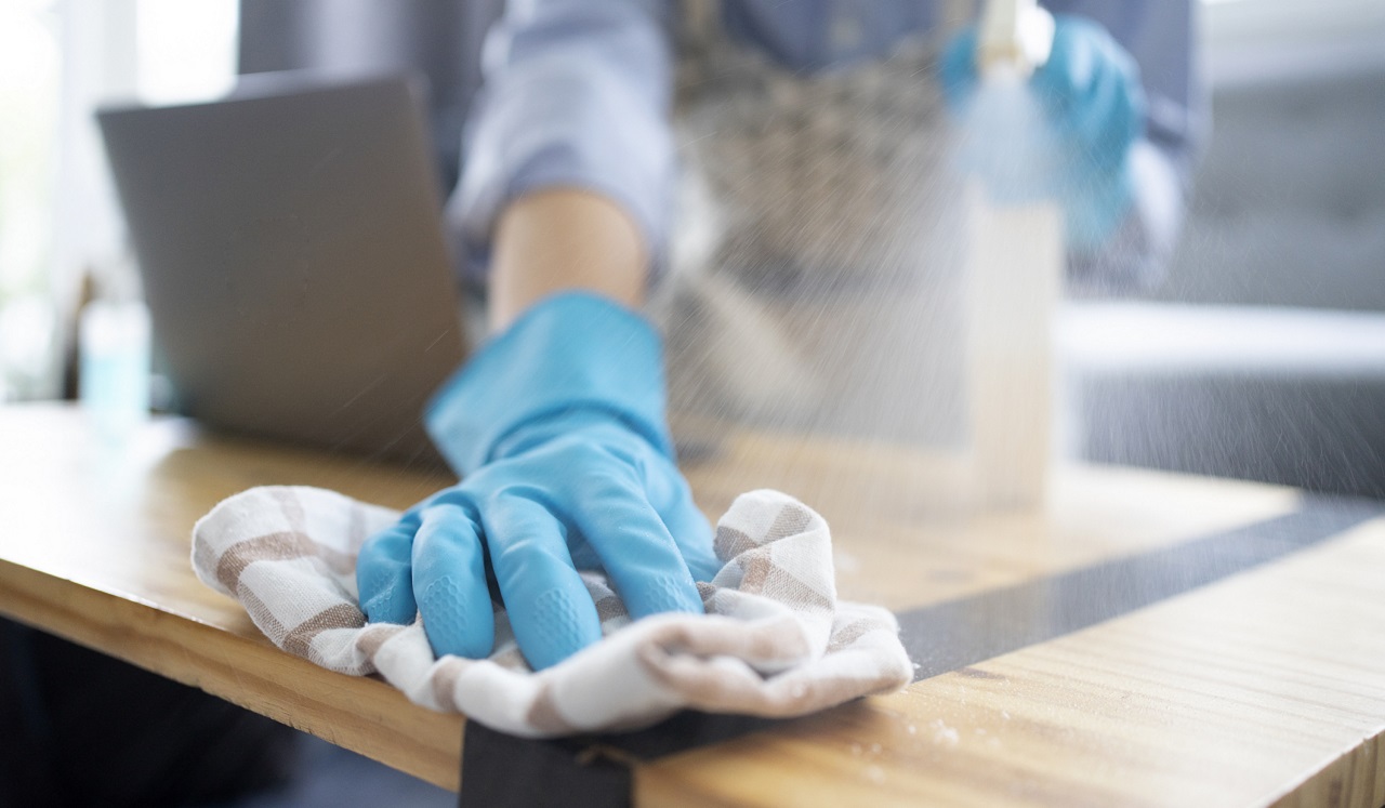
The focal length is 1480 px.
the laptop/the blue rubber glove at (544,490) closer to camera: the blue rubber glove
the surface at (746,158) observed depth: 47.6 in
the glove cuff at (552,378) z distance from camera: 27.5 in
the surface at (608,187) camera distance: 40.0 in
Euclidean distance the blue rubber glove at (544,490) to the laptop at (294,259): 13.3 in
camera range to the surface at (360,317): 33.4 in
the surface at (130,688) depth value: 32.9 in
